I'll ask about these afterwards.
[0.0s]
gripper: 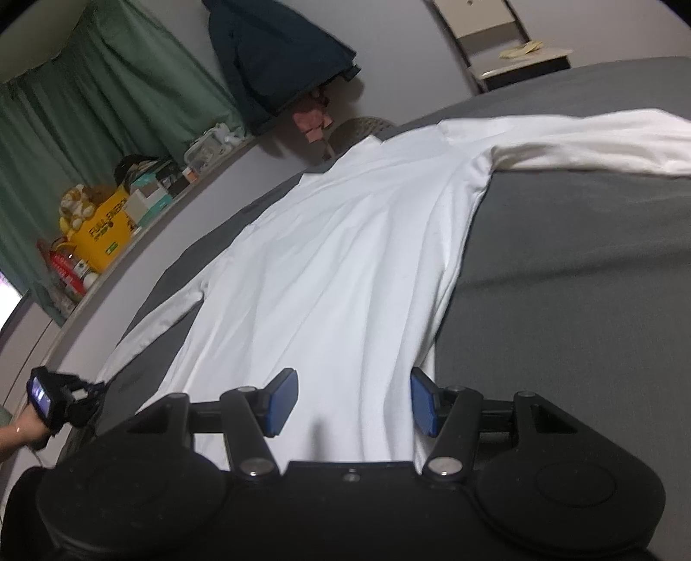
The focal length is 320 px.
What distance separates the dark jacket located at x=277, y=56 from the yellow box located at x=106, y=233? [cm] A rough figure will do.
97 cm

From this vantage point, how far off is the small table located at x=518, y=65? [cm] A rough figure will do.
81 cm

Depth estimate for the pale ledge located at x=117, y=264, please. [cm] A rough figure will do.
69 cm

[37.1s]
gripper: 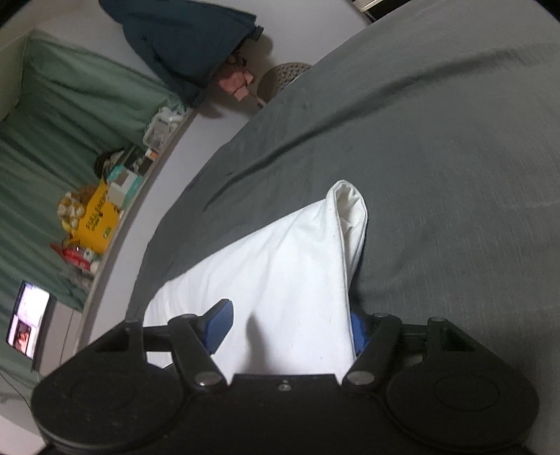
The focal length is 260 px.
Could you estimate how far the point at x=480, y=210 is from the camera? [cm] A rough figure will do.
11 cm

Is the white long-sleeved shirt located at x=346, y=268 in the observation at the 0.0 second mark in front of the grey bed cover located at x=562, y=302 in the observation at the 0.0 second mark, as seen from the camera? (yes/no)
No

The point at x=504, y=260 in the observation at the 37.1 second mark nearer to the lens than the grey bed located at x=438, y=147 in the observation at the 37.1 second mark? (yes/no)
Yes

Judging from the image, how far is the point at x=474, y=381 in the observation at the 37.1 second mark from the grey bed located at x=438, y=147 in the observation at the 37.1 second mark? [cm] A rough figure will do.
15 cm

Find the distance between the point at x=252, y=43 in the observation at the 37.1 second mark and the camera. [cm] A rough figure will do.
123 cm

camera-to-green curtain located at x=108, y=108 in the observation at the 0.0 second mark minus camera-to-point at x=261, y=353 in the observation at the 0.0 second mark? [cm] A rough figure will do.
83 cm

